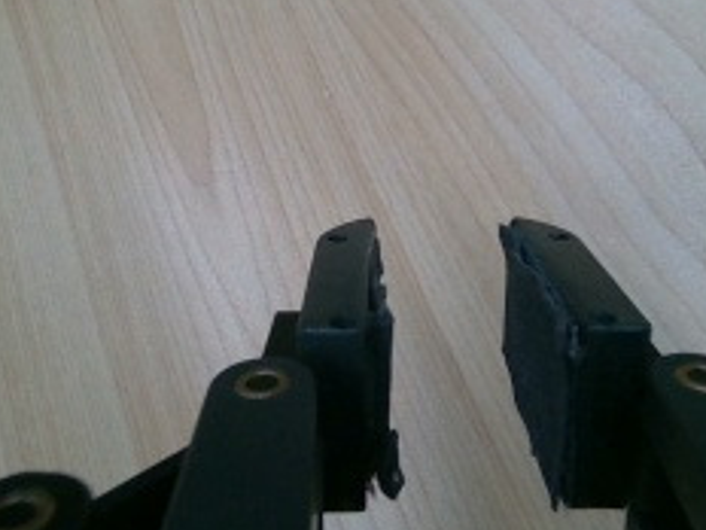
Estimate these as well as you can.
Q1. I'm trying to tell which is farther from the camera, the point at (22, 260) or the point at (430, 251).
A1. point at (22, 260)

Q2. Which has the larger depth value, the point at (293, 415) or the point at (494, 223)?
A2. point at (494, 223)

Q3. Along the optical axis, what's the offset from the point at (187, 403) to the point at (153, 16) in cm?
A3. 3.7

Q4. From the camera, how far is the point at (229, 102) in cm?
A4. 17.9

